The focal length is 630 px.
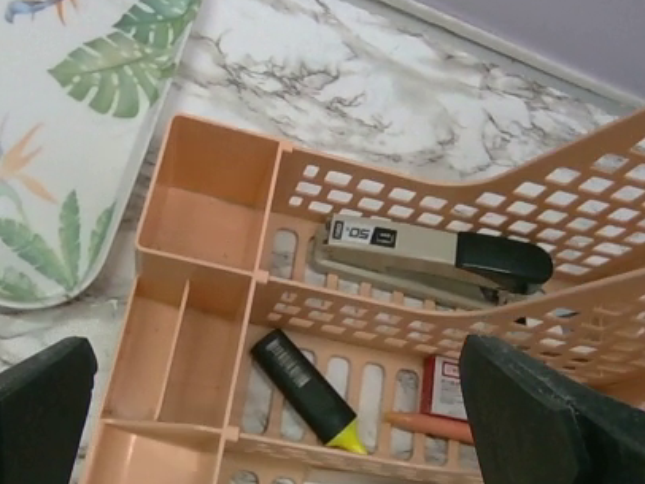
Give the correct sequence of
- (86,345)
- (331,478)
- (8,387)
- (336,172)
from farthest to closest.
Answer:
(336,172) > (331,478) > (86,345) > (8,387)

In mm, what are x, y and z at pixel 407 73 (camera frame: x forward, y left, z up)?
(514, -68, 136)

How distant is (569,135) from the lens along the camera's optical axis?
0.535 metres

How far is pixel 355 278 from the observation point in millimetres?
424

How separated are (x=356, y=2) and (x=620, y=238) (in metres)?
0.286

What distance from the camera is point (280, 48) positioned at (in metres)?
0.490

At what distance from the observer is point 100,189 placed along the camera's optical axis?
0.403 m

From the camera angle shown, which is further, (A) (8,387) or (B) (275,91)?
(B) (275,91)

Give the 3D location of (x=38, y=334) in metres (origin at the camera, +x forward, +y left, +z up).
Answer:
(0.363, 0.168, -0.055)

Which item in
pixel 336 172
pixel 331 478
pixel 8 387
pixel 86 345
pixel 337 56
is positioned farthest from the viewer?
pixel 337 56

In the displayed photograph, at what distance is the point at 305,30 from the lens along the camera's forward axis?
0.504 metres

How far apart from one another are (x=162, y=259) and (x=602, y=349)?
9.63 inches

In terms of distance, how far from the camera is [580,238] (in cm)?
42.0

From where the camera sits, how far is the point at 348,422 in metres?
0.371

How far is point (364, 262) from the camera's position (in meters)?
0.410

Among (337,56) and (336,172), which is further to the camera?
(337,56)

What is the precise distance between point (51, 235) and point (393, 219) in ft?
0.713

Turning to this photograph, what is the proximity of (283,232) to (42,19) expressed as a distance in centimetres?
22.6

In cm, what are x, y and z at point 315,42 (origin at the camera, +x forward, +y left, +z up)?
(50.2, 0.6, 15.8)

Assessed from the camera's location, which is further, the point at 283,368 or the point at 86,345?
the point at 283,368

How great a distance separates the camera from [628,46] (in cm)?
54.3

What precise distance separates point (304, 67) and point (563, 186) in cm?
22.7

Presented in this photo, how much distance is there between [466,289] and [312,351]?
114 millimetres
